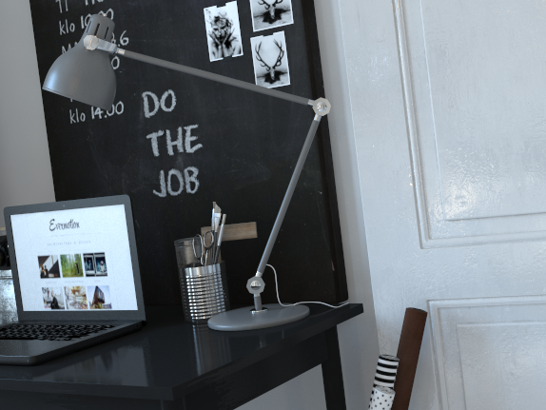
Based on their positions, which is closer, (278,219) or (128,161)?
(278,219)

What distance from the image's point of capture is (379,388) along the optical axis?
164cm

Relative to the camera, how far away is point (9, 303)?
2275 millimetres

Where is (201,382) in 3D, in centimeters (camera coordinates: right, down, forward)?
(-12, 31, 147)

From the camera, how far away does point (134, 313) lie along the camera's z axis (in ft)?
6.55

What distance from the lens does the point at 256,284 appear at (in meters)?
1.90

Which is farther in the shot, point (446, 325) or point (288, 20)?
point (288, 20)

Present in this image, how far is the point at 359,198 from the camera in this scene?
6.76 ft

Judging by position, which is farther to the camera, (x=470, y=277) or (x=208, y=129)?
(x=208, y=129)

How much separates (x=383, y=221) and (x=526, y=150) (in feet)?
1.13

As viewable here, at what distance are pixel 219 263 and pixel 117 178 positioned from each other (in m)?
0.54

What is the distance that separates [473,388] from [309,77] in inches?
32.3

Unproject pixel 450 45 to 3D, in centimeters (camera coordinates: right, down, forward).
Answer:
(37, -33, 173)

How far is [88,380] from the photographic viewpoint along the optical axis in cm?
155

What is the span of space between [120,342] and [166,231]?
0.55 m

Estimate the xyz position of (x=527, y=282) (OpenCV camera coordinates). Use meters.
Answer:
(0.53, 0.16, 1.71)

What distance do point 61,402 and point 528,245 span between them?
973 mm

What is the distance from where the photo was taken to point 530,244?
170 centimetres

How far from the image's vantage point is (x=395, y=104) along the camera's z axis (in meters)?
1.80

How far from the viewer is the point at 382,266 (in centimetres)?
185

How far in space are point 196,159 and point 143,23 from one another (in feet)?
1.33

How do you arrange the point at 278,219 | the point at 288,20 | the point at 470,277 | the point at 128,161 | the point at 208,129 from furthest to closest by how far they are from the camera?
the point at 128,161 > the point at 208,129 > the point at 288,20 > the point at 278,219 > the point at 470,277

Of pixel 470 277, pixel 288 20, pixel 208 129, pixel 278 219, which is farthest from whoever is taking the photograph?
pixel 208 129
